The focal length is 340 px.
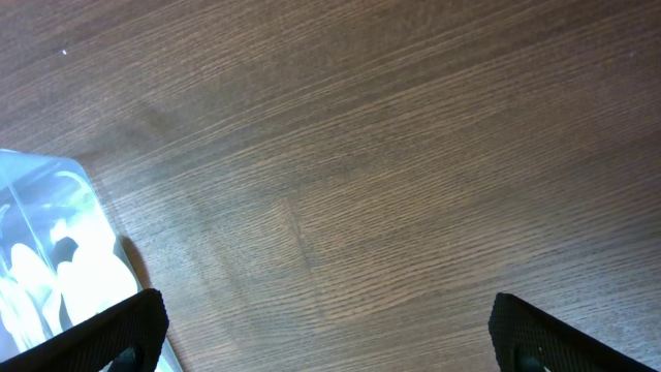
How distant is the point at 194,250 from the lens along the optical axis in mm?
259

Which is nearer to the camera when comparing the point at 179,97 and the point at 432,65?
the point at 432,65

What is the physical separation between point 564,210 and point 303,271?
0.601 ft

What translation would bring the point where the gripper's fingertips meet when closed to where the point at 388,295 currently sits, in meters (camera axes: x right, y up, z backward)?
(0.044, -0.044, -0.144)

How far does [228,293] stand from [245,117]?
0.135 metres

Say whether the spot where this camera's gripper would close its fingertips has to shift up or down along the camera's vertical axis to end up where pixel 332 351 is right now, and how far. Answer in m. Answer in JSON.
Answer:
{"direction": "down", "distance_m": 0.088}

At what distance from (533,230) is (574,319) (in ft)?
0.212

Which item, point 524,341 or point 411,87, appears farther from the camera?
point 411,87

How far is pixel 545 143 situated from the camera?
0.726ft

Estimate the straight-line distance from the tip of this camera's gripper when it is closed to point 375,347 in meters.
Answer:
0.171

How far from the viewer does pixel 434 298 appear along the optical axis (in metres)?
0.234

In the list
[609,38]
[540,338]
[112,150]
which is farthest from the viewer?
[112,150]

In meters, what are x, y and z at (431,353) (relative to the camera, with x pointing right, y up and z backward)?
(0.073, -0.119, -0.235)

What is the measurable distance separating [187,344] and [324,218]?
14.9 cm

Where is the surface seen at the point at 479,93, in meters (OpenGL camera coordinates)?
(0.103, 0.062, -0.227)

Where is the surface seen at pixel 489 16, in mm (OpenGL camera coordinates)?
(109, 114, -225)

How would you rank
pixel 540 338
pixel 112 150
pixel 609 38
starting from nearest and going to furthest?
pixel 540 338 < pixel 609 38 < pixel 112 150

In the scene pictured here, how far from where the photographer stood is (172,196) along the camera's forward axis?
26.1cm

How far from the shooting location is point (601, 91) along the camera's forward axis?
216 mm

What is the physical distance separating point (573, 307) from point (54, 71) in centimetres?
43.0

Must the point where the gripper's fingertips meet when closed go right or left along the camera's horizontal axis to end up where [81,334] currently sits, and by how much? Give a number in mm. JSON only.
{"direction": "left", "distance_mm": 49}

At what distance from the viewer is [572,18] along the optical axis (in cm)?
21.7

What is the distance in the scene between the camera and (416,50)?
0.232 meters

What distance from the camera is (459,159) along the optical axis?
0.230 m

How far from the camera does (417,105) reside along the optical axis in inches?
9.16

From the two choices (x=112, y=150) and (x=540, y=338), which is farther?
(x=112, y=150)

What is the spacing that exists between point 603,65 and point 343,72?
0.557 feet
